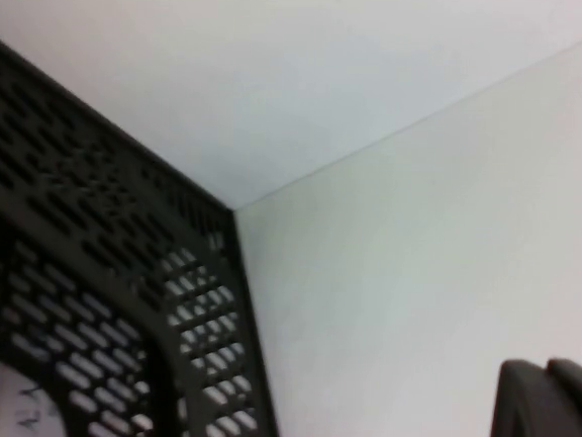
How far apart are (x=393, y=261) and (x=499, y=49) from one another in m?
0.157

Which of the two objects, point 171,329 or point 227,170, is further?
point 227,170

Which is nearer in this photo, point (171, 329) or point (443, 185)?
point (171, 329)

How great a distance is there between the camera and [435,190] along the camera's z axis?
429mm

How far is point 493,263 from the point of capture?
0.391m

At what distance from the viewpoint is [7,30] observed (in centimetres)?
31.8

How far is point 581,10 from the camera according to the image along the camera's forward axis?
0.399m

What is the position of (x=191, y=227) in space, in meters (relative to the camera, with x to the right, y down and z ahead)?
(-0.068, 0.006, 0.417)

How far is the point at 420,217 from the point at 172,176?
17.5 cm

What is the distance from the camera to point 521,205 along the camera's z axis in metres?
0.397

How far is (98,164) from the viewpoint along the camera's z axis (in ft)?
1.139

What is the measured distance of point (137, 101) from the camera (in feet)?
1.247

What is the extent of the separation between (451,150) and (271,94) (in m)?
0.134

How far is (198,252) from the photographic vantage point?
1.343 ft

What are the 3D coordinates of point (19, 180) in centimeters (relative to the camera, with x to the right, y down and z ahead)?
(-12.2, -1.7, 28.0)

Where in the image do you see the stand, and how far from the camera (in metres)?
[96,206], 0.324 metres

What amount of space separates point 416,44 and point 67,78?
0.695 ft
